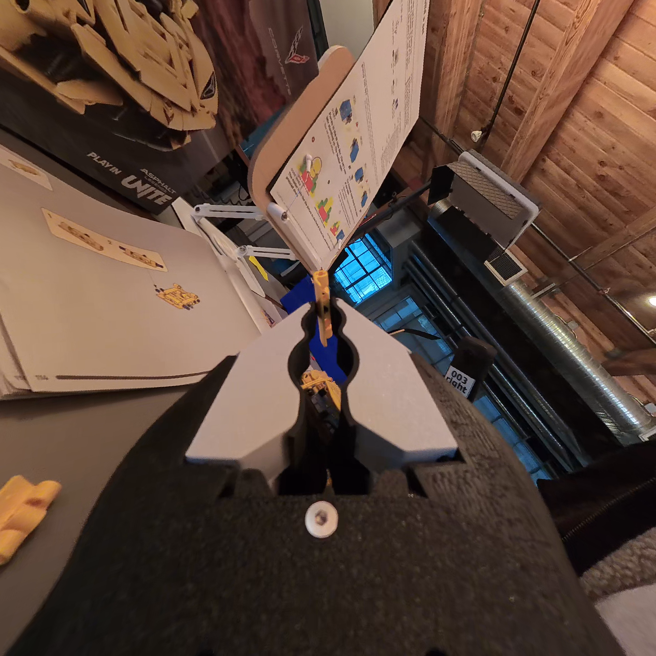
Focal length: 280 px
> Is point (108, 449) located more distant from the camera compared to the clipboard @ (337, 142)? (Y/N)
N.
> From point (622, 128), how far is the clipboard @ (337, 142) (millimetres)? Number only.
3224
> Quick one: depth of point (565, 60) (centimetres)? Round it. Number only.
195
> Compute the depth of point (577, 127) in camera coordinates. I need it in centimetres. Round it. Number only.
249
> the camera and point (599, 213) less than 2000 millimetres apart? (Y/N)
N.
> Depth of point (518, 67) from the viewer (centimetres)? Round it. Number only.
265
